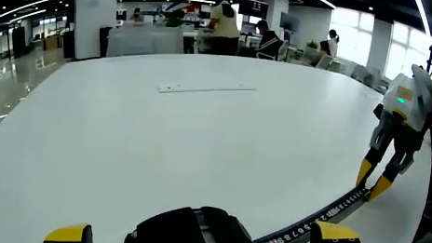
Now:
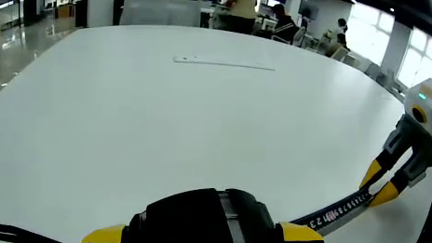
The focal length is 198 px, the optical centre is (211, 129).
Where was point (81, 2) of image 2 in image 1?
[68, 33]
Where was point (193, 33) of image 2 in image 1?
[177, 61]
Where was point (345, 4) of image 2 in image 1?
[325, 10]
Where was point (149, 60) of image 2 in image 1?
[137, 91]
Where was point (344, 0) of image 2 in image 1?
[323, 7]
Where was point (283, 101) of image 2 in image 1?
[268, 118]
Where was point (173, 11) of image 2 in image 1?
[157, 38]
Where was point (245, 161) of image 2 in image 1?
[233, 180]
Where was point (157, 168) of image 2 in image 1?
[151, 194]
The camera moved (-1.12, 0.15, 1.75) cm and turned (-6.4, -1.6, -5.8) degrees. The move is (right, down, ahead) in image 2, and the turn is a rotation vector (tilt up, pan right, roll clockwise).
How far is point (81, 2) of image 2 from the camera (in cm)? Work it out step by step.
Match in image 1: (68, 33)
Lens distortion: too large to triangulate
Estimated depth ~ 346.5 cm
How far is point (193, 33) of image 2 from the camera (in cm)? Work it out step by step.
Match in image 1: (177, 61)
Lens distortion: too large to triangulate
Estimated depth ~ 76.7 cm
